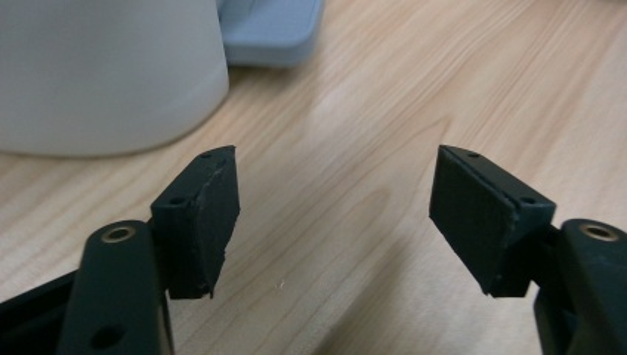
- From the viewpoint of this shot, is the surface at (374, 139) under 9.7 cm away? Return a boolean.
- False
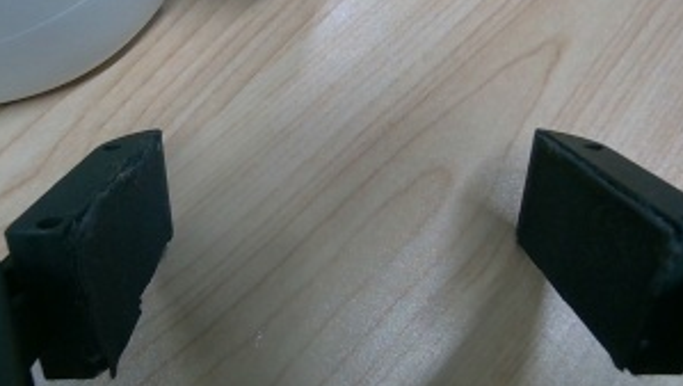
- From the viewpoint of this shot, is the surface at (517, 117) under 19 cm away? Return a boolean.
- True
